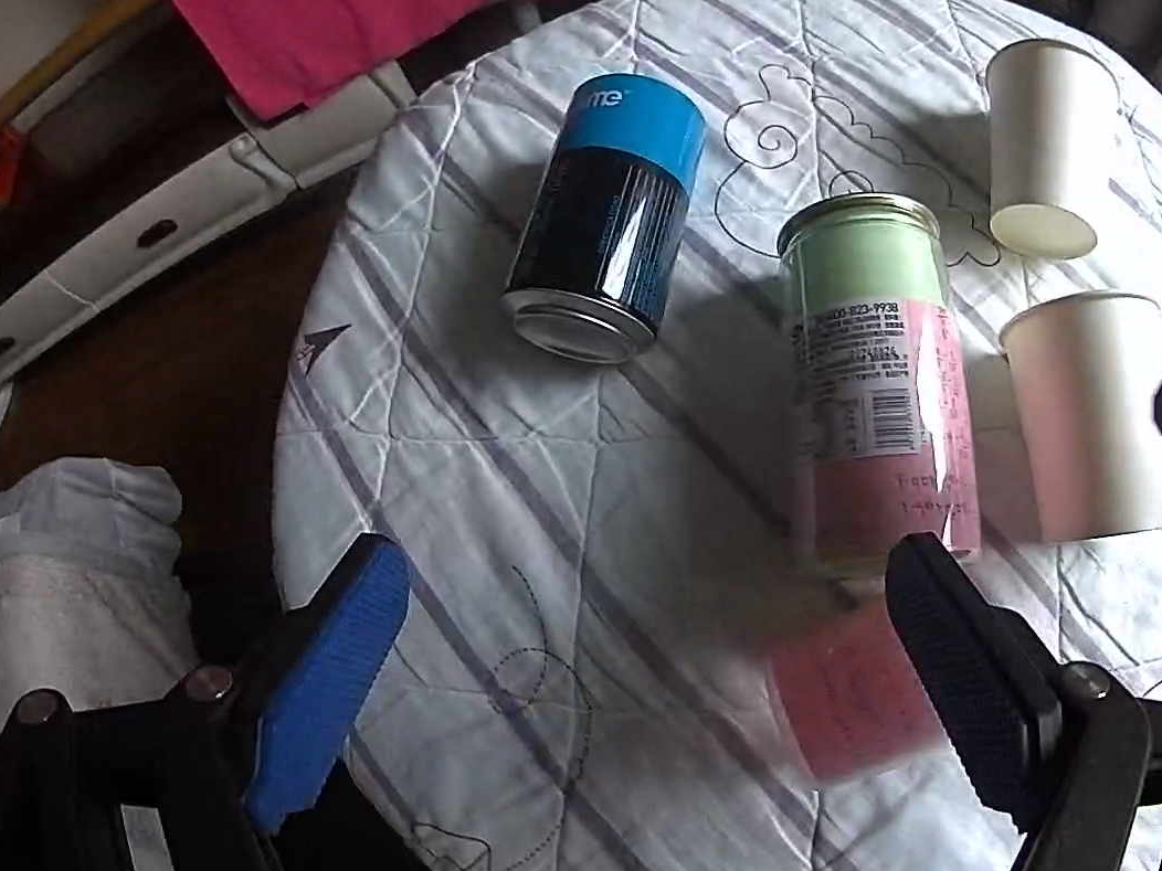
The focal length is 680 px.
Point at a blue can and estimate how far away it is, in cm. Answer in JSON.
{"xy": [587, 289], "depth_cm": 24.2}
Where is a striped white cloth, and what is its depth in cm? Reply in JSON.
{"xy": [561, 732], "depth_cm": 23.4}
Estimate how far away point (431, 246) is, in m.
0.33
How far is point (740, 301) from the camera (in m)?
0.29
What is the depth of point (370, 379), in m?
0.30
